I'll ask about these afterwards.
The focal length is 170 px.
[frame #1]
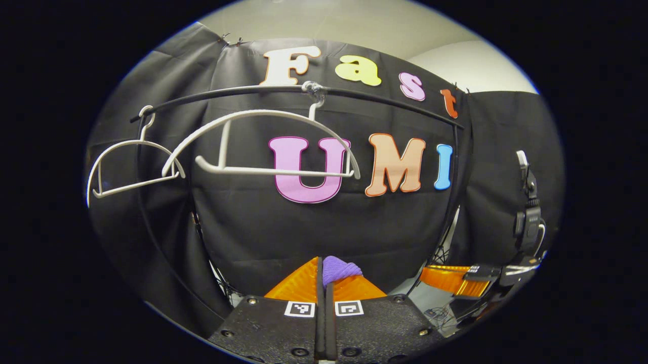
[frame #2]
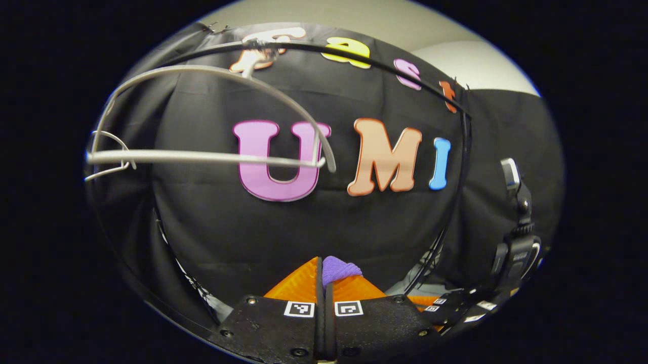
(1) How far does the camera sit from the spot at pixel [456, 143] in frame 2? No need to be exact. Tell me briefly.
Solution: 61 cm from the camera.
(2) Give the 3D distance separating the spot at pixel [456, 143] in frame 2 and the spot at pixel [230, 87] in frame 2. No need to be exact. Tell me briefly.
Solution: Estimated: 104 cm.
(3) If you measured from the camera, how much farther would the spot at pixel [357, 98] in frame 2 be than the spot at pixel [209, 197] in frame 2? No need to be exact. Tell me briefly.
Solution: It's 6 cm farther away.
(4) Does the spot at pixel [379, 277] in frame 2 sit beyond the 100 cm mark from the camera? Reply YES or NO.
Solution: NO.
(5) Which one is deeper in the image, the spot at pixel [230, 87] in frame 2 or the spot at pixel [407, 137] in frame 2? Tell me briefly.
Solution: The spot at pixel [407, 137] in frame 2 is deeper.
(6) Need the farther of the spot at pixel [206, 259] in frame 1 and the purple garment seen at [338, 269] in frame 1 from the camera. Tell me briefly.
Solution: The spot at pixel [206, 259] in frame 1 lies farther out.
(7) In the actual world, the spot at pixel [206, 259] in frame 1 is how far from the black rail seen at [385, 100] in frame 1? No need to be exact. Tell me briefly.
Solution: Somewhere around 88 cm.
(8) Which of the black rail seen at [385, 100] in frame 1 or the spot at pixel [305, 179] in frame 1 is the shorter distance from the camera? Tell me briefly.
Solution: The black rail seen at [385, 100] in frame 1 is closer to the camera.
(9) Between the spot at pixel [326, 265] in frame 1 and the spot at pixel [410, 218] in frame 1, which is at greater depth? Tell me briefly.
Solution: The spot at pixel [410, 218] in frame 1 is further away.
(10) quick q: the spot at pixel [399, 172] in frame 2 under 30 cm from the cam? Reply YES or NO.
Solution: NO.
